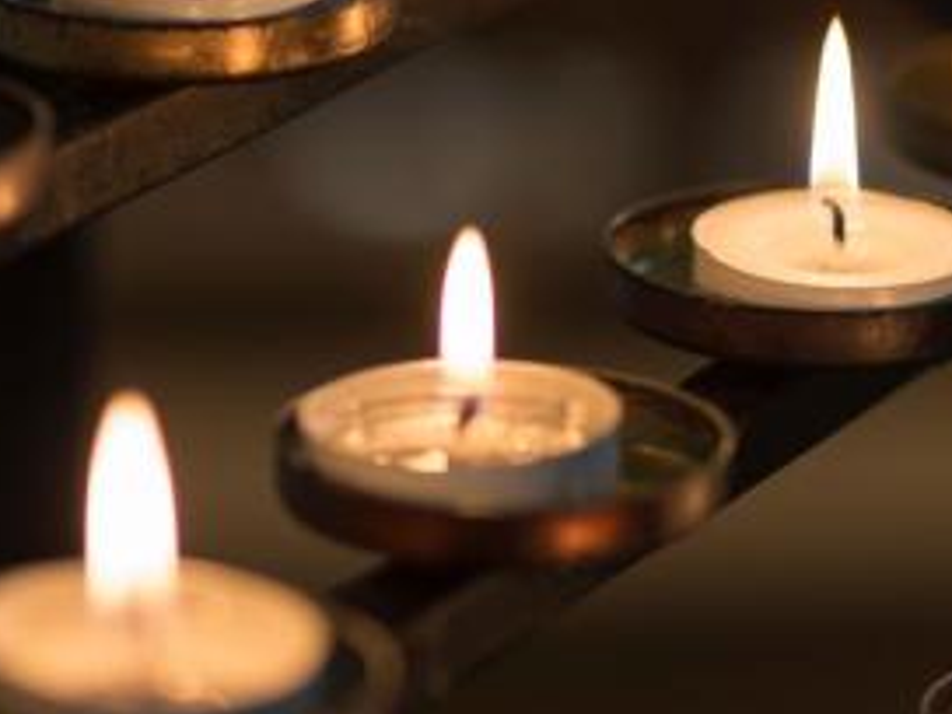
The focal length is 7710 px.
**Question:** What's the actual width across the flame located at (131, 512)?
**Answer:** My estimate is 0.9cm.

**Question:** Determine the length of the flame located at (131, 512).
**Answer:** That's around 2.3cm.

